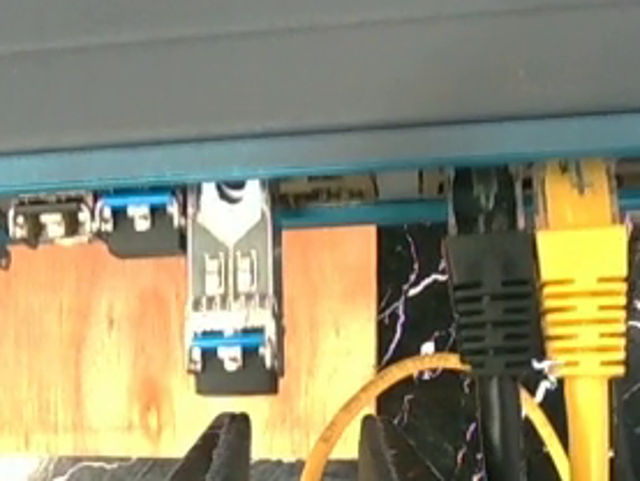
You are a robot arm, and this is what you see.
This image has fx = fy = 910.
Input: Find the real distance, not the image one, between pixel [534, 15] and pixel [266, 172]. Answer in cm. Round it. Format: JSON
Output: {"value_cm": 4}
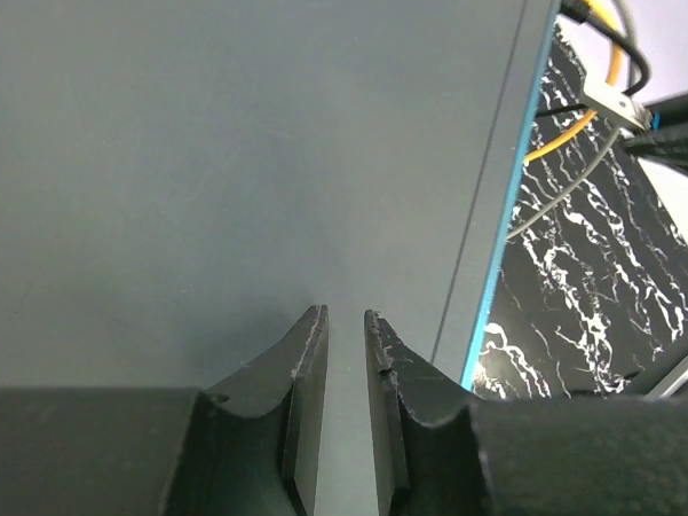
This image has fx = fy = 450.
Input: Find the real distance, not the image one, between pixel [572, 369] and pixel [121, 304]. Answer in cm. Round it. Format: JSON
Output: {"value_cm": 59}
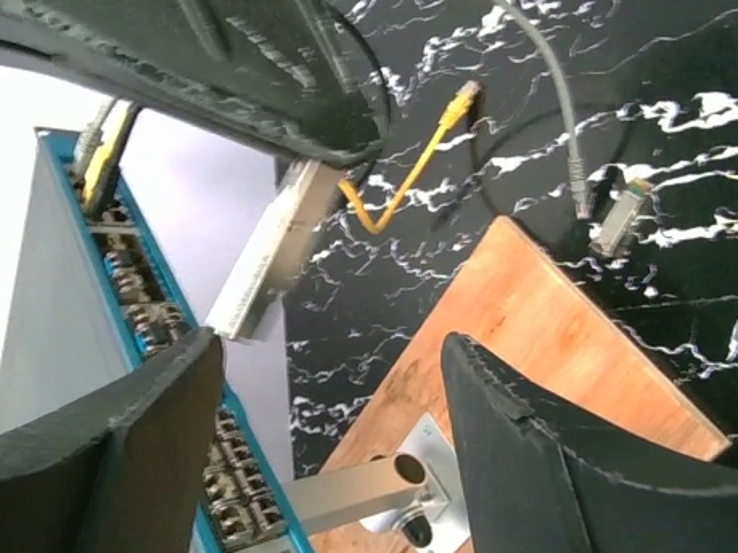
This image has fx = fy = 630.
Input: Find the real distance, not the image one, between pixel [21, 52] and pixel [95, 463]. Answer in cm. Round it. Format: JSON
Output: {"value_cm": 9}
